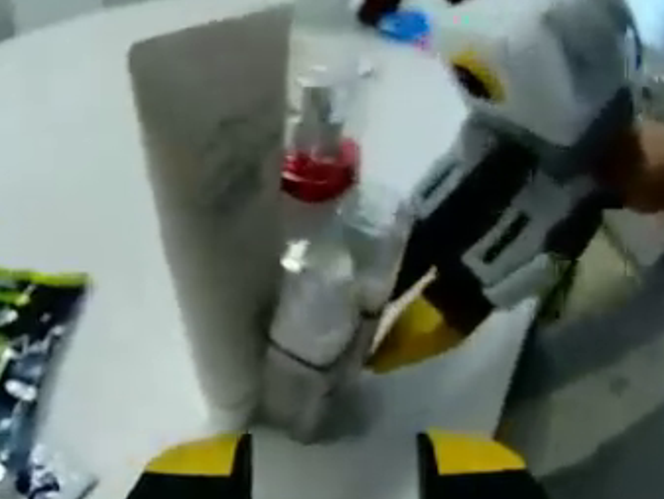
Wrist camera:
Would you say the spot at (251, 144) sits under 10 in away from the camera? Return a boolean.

true

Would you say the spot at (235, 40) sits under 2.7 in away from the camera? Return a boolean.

false

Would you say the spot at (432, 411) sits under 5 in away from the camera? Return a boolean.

false

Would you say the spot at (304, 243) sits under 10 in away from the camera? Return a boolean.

true

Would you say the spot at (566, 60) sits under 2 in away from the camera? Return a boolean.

false

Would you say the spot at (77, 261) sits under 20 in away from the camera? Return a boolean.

true

